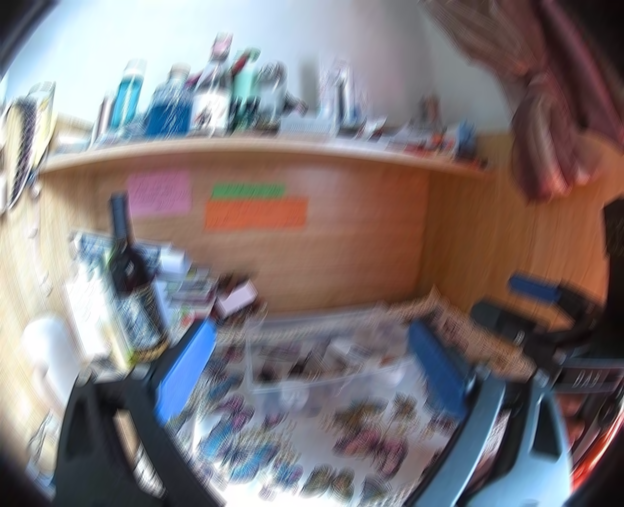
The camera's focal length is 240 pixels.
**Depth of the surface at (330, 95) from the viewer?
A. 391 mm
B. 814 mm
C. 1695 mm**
A

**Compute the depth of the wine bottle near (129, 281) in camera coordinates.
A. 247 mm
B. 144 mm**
A

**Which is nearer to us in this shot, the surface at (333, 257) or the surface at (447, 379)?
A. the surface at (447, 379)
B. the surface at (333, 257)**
A

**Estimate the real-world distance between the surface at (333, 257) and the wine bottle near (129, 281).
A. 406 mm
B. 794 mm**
A

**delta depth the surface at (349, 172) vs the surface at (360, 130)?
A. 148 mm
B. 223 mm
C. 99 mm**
B

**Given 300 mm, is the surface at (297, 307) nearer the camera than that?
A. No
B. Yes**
A

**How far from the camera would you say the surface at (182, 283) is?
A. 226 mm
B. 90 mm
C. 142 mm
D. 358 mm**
D

